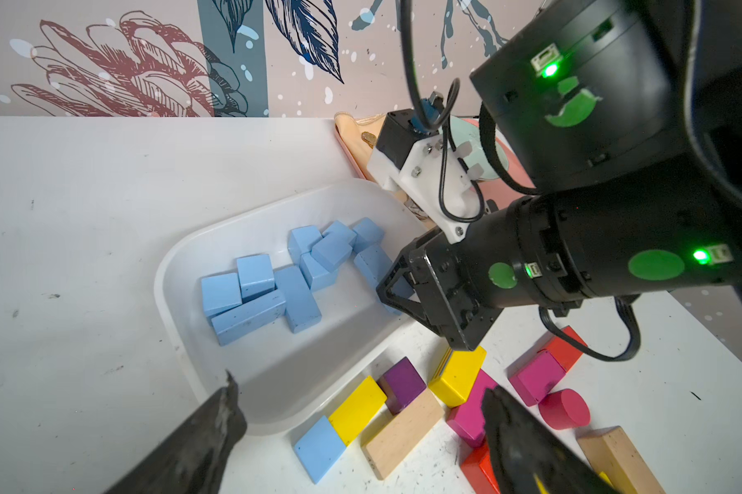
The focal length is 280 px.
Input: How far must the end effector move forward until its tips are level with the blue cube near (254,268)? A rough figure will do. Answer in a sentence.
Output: To be level with the blue cube near (254,268), the gripper must still advance 16 centimetres.
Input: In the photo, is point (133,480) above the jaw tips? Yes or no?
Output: No.
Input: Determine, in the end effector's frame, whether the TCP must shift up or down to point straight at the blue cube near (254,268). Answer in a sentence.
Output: For pointing at the blue cube near (254,268), the required vertical shift in gripper coordinates is down.
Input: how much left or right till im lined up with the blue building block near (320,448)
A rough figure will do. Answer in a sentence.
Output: Centering the tool tip on the blue building block near (320,448) calls for a sideways translation of 3 centimetres to the left.
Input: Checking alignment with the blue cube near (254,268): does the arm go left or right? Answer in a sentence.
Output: The lateral correction needed for the blue cube near (254,268) is to the left.
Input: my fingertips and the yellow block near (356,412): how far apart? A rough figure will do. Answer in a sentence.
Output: The distance from the fingertips to the yellow block near (356,412) is 16 centimetres.
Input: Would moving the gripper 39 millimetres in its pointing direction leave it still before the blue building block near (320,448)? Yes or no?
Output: Yes.
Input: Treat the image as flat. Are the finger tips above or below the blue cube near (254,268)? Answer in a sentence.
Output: In the image, the finger tips are below the blue cube near (254,268).
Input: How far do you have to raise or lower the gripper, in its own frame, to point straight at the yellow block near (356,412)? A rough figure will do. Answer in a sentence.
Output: For the arm to point straight at the yellow block near (356,412), its up/down shift in the gripper's own frame is 14 centimetres down.
